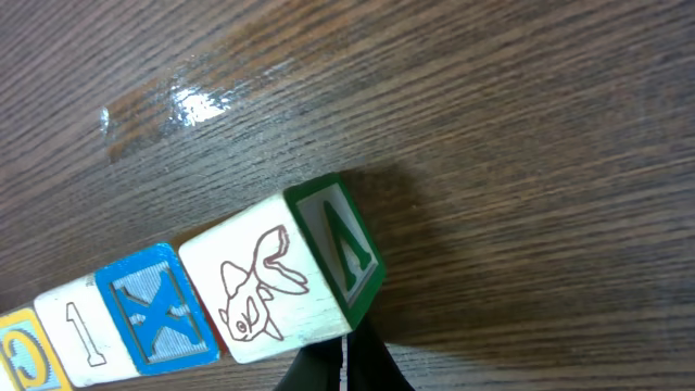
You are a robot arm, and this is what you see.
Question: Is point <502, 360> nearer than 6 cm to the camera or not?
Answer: No

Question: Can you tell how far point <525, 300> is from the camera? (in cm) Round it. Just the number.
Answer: 8

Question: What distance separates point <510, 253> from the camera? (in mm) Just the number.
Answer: 81

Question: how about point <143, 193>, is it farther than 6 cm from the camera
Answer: Yes

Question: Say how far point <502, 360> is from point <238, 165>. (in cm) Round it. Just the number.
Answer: 9

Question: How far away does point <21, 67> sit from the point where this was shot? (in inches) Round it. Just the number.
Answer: 5

